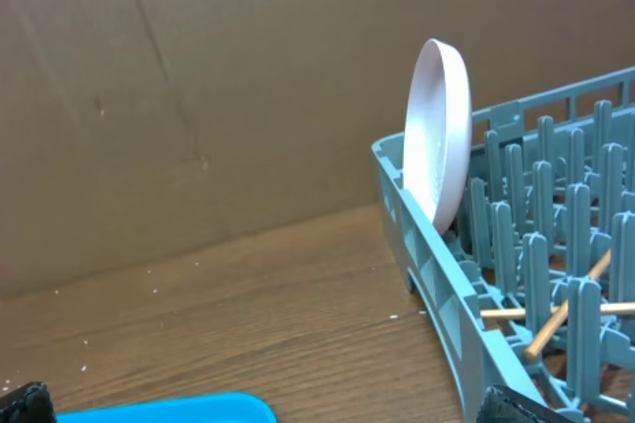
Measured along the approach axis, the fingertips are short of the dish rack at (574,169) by 339mm.
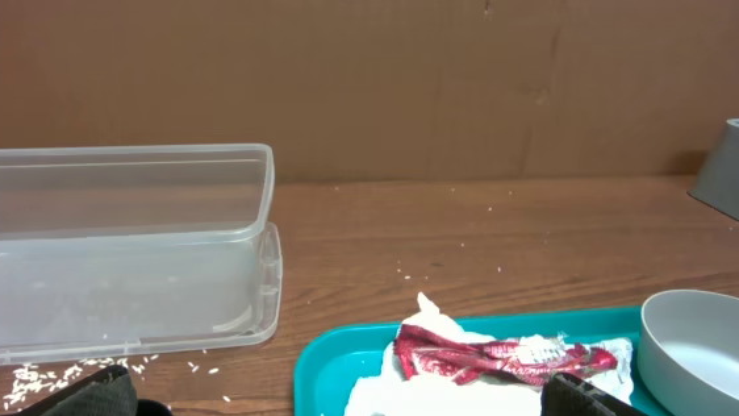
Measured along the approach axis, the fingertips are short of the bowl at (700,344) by 188mm.
